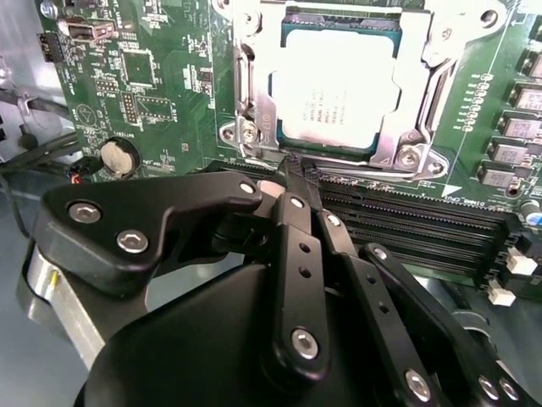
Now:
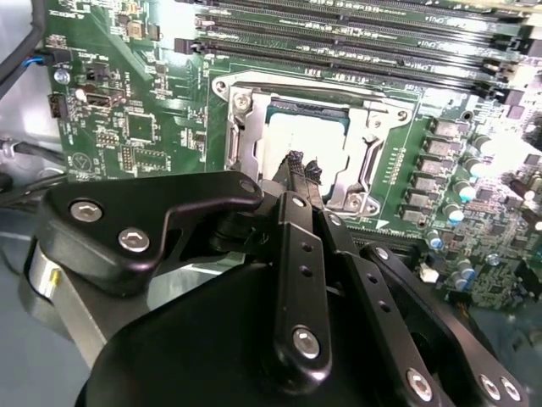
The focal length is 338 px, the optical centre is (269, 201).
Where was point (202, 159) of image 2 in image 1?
[211, 105]
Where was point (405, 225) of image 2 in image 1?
[486, 192]
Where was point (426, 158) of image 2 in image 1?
[527, 87]
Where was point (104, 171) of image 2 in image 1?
[109, 125]
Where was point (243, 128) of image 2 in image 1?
[253, 57]
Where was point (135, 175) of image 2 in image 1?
[141, 129]
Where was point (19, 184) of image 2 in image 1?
[41, 143]
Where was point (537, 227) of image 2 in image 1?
out of view
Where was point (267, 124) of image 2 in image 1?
[283, 48]
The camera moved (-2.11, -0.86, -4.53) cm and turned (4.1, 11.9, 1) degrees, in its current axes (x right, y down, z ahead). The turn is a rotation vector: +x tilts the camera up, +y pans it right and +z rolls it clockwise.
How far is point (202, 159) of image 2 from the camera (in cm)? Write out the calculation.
Same point in image 1: (211, 105)
Lens distortion: small
Corrected for the turn = (211, 105) rotated by (-4.1, -11.9, -1) degrees = (135, 128)
Shift in x = 135 - 202 = -67 px
Pixels from centre = 135 - 269 = -134 px
Depth = (focal length × move right - pixels from centre × move ahead) / shift = (338 × (-2.11) - (-134) × (-4.53)) / (-67) = (-713.18 - 607.02) / (-67) = -1320.2 / (-67) = 19.7 cm
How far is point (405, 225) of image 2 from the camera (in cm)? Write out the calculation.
Same point in image 1: (486, 192)
Lens distortion: small
Corrected for the turn = (486, 192) rotated by (-4.1, -11.9, -1) degrees = (397, 213)
Shift in y = 213 - 225 = -12 px
Pixels from centre = 213 - 201 = 12 px
Depth = (focal length × move down - pixels from centre × move ahead) / shift = (338 × (-0.86) - 12 × (-4.53)) / (-12) = (-290.68 - (-54.36)) / (-12) = -236.32 / (-12) = 19.7 cm
